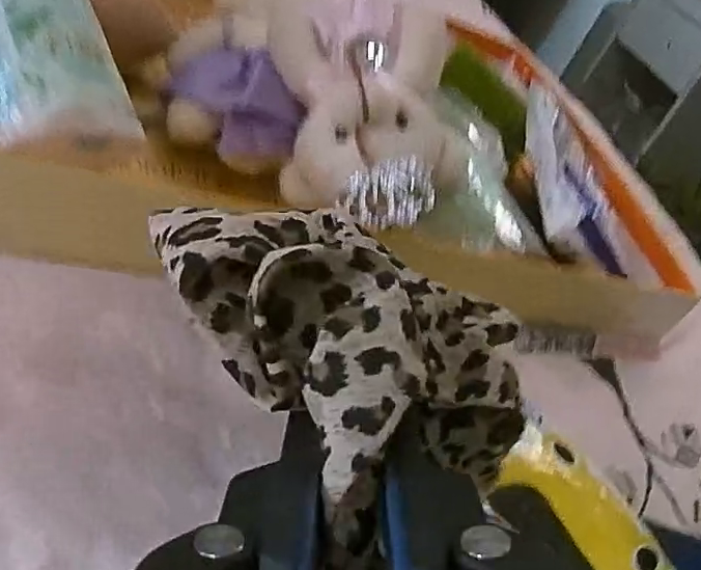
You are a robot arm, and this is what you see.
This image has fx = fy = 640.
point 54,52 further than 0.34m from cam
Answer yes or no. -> No.
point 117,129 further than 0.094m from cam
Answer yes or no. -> Yes.
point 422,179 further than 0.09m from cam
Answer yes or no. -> Yes.
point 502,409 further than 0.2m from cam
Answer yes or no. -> No.
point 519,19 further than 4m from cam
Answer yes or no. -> No.
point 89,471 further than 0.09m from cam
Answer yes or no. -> Yes.
